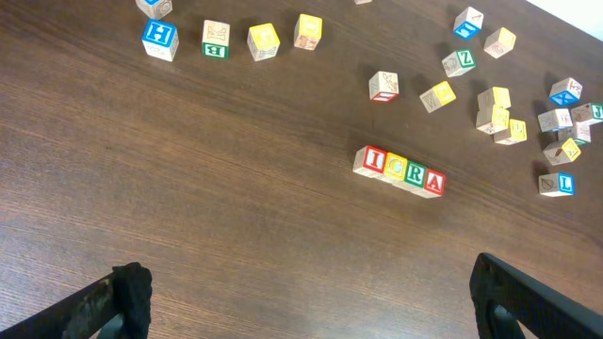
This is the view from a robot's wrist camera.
How wide is the yellow block at [265, 36], so I know how far to open the claw in centimetres? -> 2.9 centimeters
Find the true width of the plain wooden block at [383, 89]. [centimetres] -> 3.8 centimeters
The cube at [499, 46] is how far from the yellow block at [265, 36] in centimetres? -> 39.9 centimeters
Camera-wise, the yellow block at [265, 36] or the cube at [499, 46], which is closer? -> the yellow block
